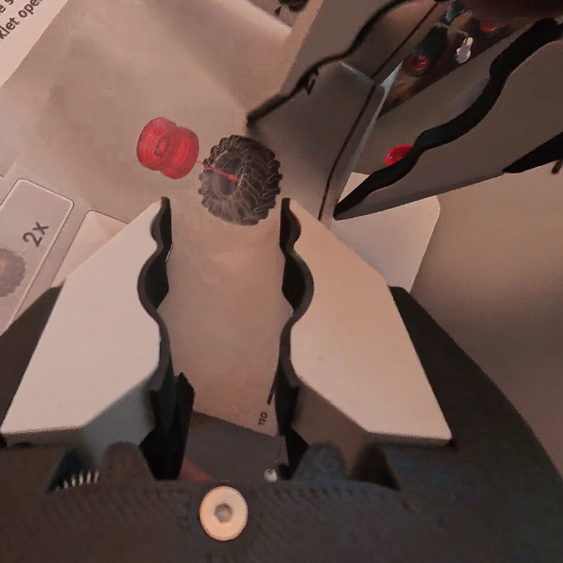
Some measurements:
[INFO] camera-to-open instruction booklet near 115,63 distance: 5.4 in.
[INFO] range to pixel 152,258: 3.9 in.
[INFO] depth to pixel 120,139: 5.4 in.
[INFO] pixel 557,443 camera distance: 11.0 in.
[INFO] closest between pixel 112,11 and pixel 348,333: Pixel 348,333.
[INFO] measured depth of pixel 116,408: 2.5 in.
